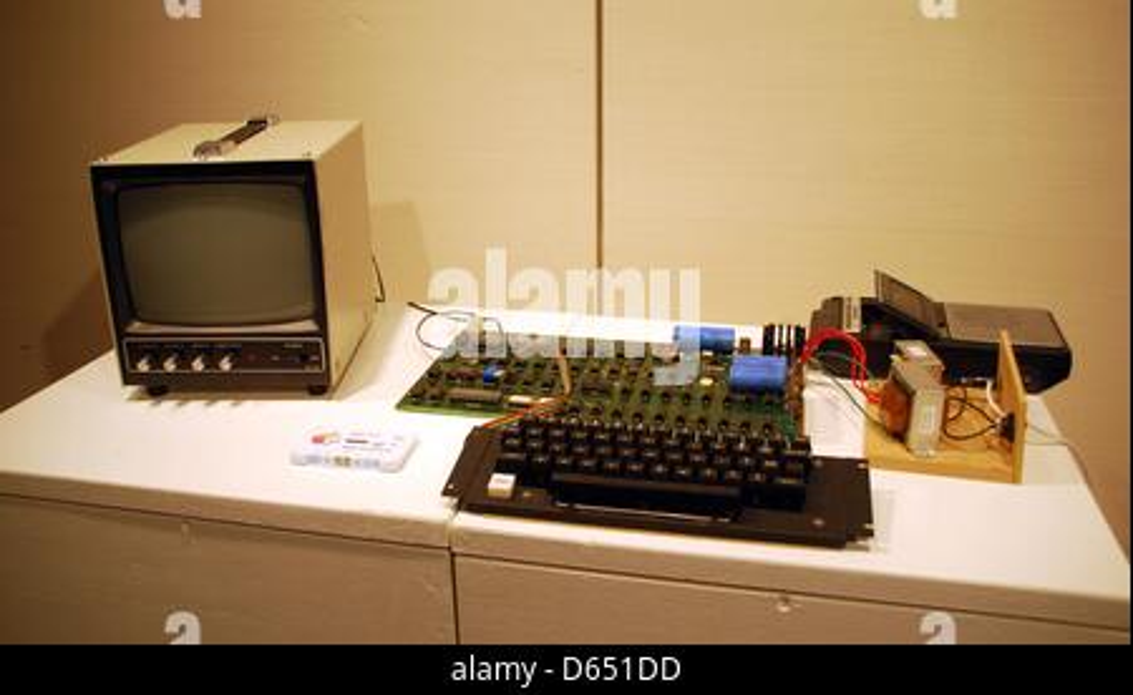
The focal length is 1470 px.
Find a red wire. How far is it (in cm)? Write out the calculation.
Pixel: (854, 353)
Edge pixels: (817, 331), (879, 394)
Span in pixels = √((879 - 817)² + (394 - 331)²) = 88 px
Physical span ≈ 9.3 cm
Depth = focal length · physical span / span in pixels = 1470 · 9.3 / 88 = 155.4 cm
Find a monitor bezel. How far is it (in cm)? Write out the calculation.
Pixel: (202, 175)
Edge pixels: (99, 232), (321, 245)
Span in pixels = √((321 - 99)² + (245 - 232)²) = 222 px
Physical span ≈ 21.9 cm
Depth = focal length · physical span / span in pixels = 1470 · 21.9 / 222 = 145.0 cm
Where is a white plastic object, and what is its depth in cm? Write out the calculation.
Pixel: (356, 452)
Edge pixels: (293, 452), (416, 444)
Span in pixels = √((416 - 293)² + (452 - 444)²) = 123 px
Physical span ≈ 11.7 cm
Depth = focal length · physical span / span in pixels = 1470 · 11.7 / 123 = 139.8 cm
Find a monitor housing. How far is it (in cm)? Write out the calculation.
Pixel: (237, 255)
Edge pixels: (114, 338), (363, 172)
Span in pixels = √((363 - 114)² + (338 - 172)²) = 299 px
Physical span ≈ 30.5 cm
Depth = focal length · physical span / span in pixels = 1470 · 30.5 / 299 = 149.9 cm
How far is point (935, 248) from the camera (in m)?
1.737
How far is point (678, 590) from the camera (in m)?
1.281
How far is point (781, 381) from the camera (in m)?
1.458
